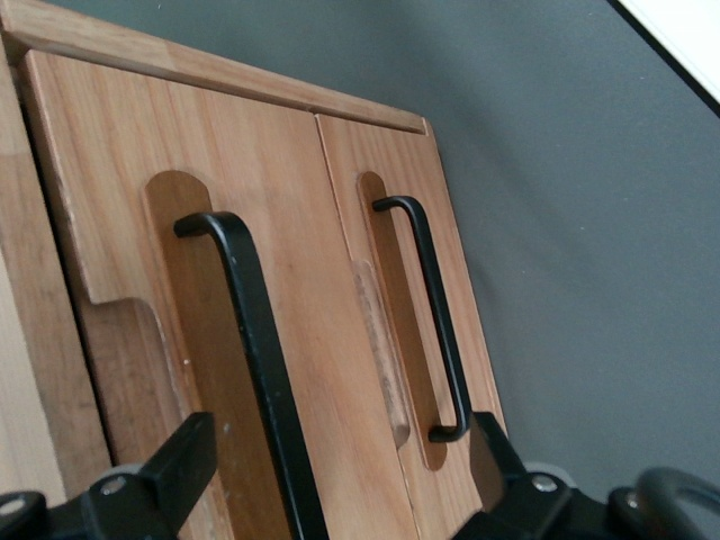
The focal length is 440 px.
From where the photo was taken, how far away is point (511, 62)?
13.62 inches

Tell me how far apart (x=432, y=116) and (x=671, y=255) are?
22.0 centimetres

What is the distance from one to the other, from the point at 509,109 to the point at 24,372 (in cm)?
35.3

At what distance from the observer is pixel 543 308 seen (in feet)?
1.19

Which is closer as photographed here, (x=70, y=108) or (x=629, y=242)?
(x=70, y=108)

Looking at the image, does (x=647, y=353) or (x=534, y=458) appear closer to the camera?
(x=647, y=353)

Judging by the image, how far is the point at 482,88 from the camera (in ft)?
1.19

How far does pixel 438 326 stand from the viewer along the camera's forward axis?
11.04 inches

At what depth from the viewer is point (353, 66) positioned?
430 millimetres

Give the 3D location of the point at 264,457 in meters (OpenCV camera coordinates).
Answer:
(-0.039, 0.074, 0.170)

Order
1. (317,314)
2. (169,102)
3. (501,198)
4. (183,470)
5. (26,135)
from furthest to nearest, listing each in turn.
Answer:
(501,198) → (317,314) → (169,102) → (26,135) → (183,470)

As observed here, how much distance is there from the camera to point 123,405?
15.2cm

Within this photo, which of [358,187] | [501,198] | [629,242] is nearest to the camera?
[358,187]

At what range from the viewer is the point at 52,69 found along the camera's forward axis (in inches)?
5.96

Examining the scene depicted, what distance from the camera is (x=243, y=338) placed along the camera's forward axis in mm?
153

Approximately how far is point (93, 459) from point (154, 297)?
57 mm

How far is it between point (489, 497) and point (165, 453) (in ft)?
0.28

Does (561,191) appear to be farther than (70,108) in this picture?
Yes

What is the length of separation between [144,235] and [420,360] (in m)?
0.19

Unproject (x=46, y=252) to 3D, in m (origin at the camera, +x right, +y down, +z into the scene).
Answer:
(-0.105, -0.006, 0.142)

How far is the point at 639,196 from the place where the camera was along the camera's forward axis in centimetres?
31.2

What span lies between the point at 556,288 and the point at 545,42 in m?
0.19

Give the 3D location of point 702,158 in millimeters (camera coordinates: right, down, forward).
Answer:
(226, -76, 288)
